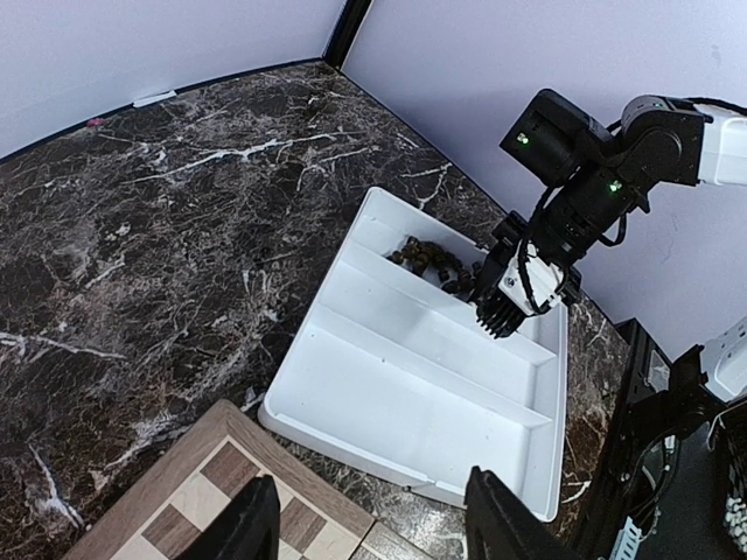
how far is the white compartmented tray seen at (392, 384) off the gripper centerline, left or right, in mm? From here, 22 millimeters to the right.
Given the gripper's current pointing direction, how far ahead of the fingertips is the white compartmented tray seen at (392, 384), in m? I'd say 0.219 meters.
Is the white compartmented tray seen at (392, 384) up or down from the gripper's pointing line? You'd move down.
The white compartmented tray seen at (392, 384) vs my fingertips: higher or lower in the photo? The white compartmented tray seen at (392, 384) is higher in the photo.
